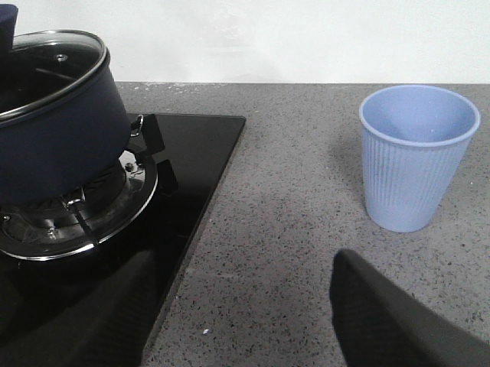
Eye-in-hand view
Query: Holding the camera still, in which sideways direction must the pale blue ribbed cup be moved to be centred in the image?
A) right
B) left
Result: B)
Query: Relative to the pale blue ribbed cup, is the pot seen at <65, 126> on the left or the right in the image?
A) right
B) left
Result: B)
